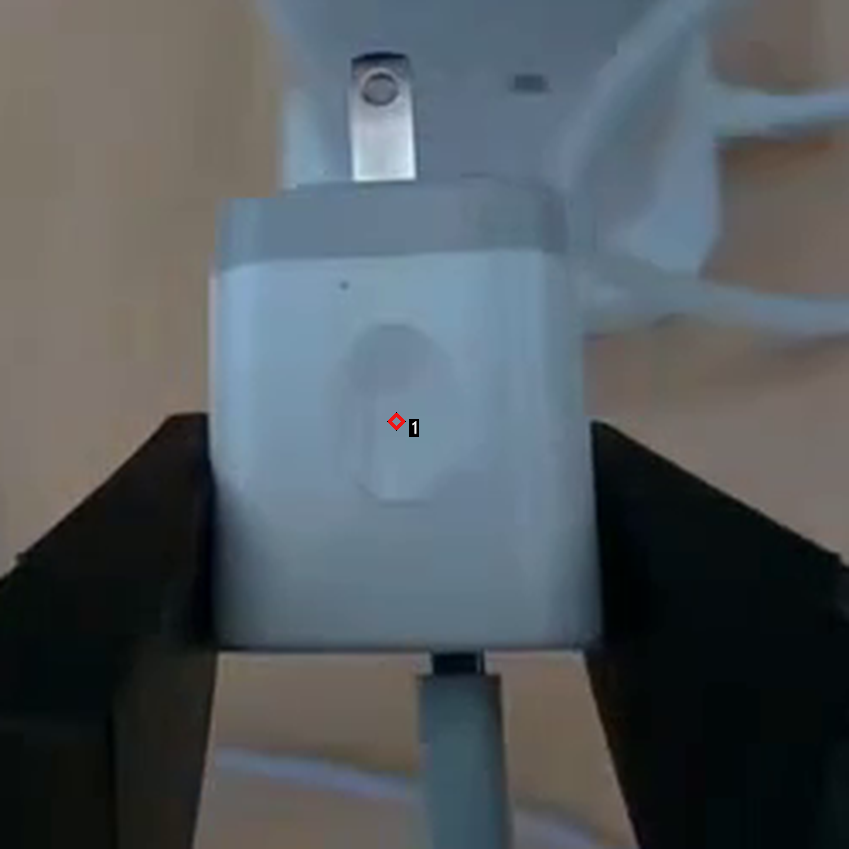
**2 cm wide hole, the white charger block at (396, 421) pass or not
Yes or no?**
No

